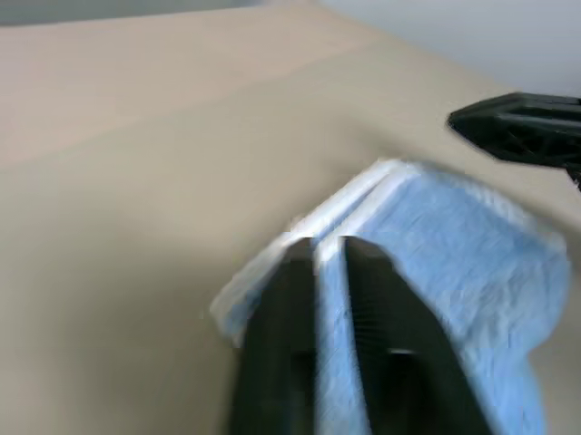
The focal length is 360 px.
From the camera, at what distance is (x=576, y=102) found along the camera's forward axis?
0.521 ft

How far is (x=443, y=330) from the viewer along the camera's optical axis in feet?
0.219

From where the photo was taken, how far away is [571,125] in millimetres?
151

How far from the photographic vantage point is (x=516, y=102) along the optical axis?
0.159m

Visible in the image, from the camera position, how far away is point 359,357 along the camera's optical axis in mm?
71

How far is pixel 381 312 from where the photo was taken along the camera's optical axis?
0.223 feet

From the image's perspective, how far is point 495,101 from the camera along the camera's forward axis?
163mm

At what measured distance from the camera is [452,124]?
16.7 cm

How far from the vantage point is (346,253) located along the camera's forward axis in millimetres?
91

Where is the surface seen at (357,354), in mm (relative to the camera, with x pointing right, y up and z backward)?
(13, -28, -72)
